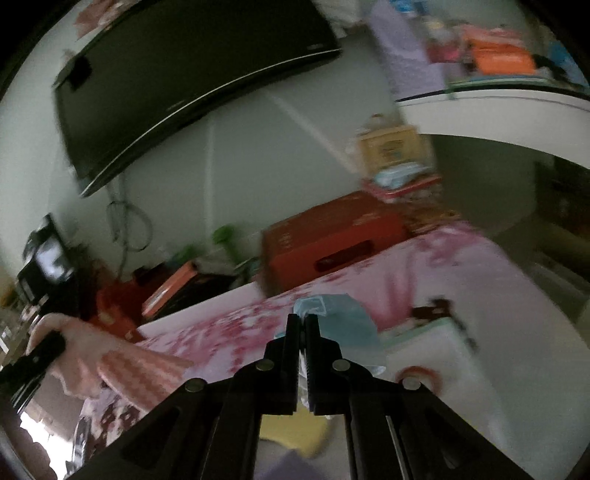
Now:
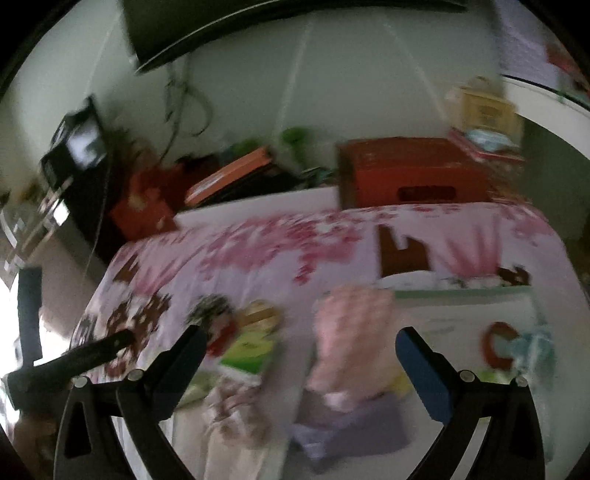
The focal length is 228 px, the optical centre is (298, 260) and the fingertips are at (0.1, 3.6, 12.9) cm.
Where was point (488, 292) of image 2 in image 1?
[395, 342]
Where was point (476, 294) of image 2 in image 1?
[382, 349]
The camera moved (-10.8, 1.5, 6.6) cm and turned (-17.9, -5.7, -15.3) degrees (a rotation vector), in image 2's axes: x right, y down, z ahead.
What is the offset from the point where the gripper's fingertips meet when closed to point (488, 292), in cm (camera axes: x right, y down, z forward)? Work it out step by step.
Same point in image 1: (395, 342)
Lens distortion: too large to triangulate
Depth by eye ≈ 20.6 cm
Right of the camera ≈ 23.5 cm
Down from the camera ≈ 4.0 cm
From the fingertips = (right, down, depth) - fingertips = (23.5, 4.0, 20.6) - (0.1, 3.6, 12.9) = (23.4, 0.4, 7.7) cm
Would closing now pinch that exact spot? no
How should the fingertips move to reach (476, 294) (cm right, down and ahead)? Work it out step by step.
Same point in image 1: (382, 349)
Lens distortion: too large to triangulate
Depth by eye ≈ 21.2 cm
Right of the camera ≈ 21.7 cm
Down from the camera ≈ 4.1 cm
From the fingertips = (right, down, depth) - fingertips = (21.7, 4.1, 21.2) - (0.1, 3.6, 12.9) = (21.6, 0.5, 8.3) cm
Would closing now pinch that exact spot? no
